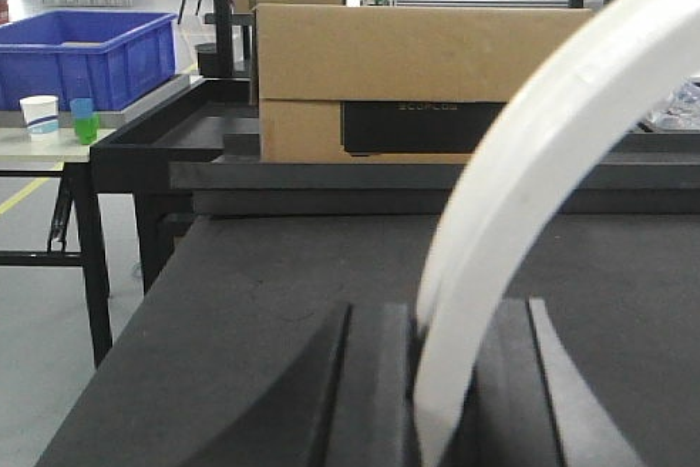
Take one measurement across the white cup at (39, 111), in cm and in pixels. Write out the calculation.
True size: about 8.6 cm
Endpoints: (39, 96), (39, 140)
Apparent size = 140 - 96 = 44 px
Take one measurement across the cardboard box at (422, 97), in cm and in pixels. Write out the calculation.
True size: about 21.2 cm
Endpoints: (421, 162), (424, 9)
Apparent size = sqrt((424 - 421)^2 + (162 - 9)^2) = 153 px
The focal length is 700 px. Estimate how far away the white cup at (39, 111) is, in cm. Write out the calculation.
Distance = focal length * true size / apparent size = 700 * 8.6 / 44 = 136.8 cm
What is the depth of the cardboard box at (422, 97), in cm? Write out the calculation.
Distance = focal length * true size / apparent size = 700 * 21.2 / 153 = 97.0 cm
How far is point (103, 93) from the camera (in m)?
1.474
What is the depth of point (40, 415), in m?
1.575
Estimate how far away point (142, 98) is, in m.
1.593
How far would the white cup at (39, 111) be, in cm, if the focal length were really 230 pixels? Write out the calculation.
Distance = focal length * true size / apparent size = 230 * 8.6 / 44 = 45.0 cm
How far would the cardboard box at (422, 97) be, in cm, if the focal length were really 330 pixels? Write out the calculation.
Distance = focal length * true size / apparent size = 330 * 21.2 / 153 = 45.7 cm
